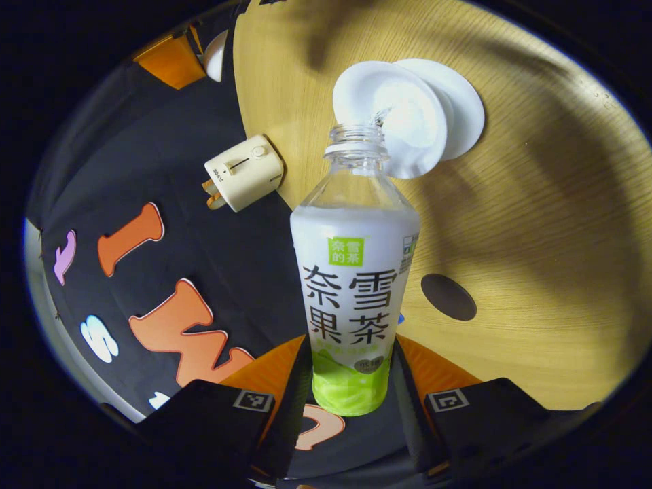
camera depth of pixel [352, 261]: 8 cm
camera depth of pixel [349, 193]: 9 cm
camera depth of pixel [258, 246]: 60 cm
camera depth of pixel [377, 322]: 10 cm
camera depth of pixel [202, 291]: 53 cm
